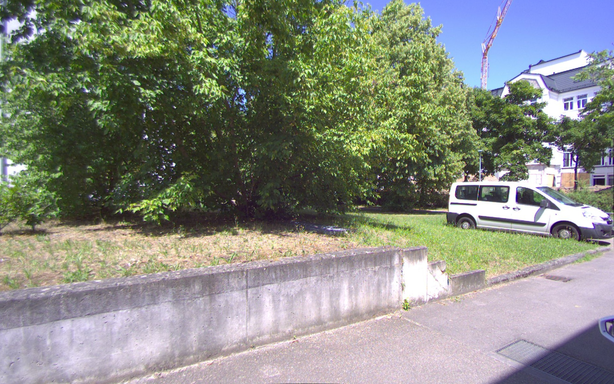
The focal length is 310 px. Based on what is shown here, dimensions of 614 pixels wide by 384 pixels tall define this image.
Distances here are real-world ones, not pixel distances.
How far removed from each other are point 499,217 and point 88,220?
39.5 ft

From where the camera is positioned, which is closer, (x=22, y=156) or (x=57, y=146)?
(x=57, y=146)

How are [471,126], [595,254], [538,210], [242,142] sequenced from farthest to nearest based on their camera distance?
[471,126] → [538,210] → [595,254] → [242,142]

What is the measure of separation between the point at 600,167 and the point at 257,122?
59430 mm

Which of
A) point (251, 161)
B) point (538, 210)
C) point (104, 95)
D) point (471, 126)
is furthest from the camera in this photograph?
point (471, 126)

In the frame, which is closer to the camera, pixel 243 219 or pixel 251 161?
pixel 251 161

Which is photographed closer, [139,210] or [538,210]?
[139,210]

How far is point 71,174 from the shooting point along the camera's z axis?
5.98 metres

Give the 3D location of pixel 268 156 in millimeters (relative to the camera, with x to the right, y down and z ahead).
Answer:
(-661, -591, 5105)

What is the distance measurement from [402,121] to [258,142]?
354cm

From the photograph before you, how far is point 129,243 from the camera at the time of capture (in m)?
3.96

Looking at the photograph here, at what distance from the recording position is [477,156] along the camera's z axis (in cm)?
2439

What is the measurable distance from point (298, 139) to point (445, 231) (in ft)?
19.1

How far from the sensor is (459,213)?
12.3 meters

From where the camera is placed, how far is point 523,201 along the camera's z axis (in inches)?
429

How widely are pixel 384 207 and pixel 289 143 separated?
17429mm

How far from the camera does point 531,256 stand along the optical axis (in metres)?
6.83

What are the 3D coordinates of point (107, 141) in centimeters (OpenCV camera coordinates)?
(-407, -102, 635)

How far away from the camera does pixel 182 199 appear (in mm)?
4788

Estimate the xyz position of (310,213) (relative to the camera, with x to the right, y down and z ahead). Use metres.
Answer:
(0.03, 0.54, 8.98)

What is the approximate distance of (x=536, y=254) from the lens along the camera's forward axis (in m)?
6.93

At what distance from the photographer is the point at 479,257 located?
21.4ft

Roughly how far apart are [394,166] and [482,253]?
12600 mm
